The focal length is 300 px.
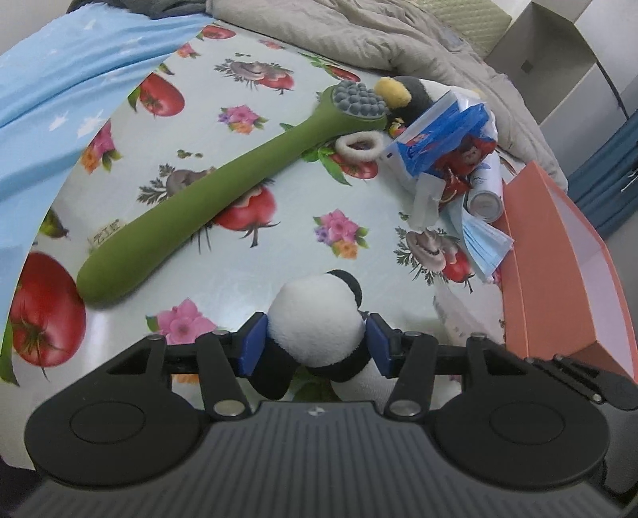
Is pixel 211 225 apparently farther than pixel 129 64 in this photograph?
No

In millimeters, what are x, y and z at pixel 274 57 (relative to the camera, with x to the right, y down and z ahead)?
(-73, -323, 421)

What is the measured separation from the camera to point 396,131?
42.4 cm

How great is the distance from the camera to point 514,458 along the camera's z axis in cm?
3.7

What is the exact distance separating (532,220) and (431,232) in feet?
0.548

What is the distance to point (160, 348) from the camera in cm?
8.2

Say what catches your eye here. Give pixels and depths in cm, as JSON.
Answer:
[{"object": "panda plush", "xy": [319, 333], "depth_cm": 13.0}]

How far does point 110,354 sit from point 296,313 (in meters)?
0.130

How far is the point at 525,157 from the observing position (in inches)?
28.14

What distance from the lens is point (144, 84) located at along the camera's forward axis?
0.813ft

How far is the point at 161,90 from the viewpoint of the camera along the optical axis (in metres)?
0.272

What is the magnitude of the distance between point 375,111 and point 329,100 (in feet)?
0.212

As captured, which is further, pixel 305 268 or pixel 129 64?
pixel 129 64

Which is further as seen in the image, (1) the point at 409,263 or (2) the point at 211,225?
(1) the point at 409,263

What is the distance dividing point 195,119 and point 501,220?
0.462 m

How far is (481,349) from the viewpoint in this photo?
0.084 meters

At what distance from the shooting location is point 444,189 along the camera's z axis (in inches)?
13.14

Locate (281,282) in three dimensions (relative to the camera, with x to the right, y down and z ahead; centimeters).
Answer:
(-2.8, 2.5, 23.1)
